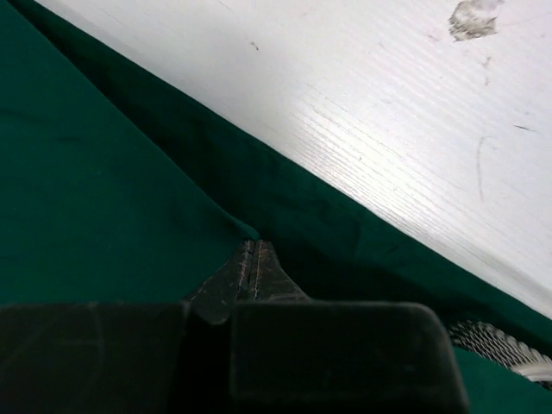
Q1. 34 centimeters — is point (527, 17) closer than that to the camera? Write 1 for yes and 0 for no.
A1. 1

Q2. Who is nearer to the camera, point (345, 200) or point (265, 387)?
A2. point (265, 387)

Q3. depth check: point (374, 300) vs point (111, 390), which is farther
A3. point (374, 300)

